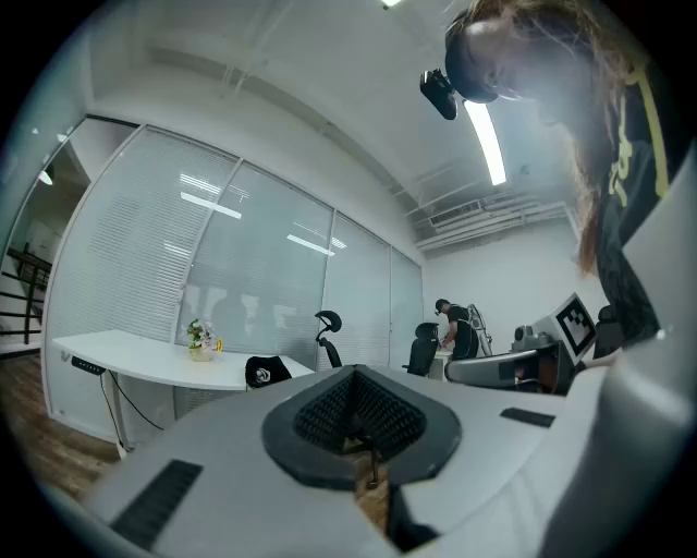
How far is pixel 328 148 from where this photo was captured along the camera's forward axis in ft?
6.413

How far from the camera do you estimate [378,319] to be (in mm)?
2035

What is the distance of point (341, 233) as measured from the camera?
1.855 meters

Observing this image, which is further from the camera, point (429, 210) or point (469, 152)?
point (429, 210)

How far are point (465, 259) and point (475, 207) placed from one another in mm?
1030

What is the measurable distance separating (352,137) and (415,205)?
1.797m

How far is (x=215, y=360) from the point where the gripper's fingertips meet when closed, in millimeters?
995

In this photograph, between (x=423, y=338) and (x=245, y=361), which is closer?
(x=245, y=361)

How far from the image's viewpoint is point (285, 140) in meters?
1.494

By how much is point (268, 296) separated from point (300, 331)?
39.3 centimetres

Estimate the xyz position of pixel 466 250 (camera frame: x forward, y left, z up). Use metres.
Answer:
(2.821, -2.261, 0.628)

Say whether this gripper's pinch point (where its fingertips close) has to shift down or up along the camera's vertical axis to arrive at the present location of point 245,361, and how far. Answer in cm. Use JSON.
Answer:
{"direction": "down", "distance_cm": 41.5}

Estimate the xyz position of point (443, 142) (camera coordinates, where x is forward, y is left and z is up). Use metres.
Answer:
(1.749, -1.322, 2.009)

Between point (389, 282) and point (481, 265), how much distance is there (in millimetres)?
1880

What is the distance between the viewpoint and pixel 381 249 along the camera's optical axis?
2.376 metres

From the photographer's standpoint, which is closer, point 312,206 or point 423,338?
point 423,338

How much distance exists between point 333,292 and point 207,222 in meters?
1.242

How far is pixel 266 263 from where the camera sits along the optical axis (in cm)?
123.0

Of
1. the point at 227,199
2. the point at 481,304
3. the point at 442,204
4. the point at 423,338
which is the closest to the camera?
the point at 227,199

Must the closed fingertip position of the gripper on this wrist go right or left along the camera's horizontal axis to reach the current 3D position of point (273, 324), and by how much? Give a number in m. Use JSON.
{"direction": "left", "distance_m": 0.613}

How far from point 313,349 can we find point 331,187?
5.997ft

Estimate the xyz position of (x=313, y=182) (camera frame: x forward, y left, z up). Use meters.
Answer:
(1.680, 0.437, 1.134)

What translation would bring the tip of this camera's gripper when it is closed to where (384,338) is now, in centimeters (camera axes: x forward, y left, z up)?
(194.6, -42.7, -68.2)

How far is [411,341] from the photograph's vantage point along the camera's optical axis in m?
2.487

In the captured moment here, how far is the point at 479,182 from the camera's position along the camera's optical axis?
213.5 centimetres

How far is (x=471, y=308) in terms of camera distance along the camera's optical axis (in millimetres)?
2187

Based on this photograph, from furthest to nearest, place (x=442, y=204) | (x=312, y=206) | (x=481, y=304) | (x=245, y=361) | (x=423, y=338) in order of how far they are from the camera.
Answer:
(x=442, y=204) → (x=481, y=304) → (x=312, y=206) → (x=423, y=338) → (x=245, y=361)
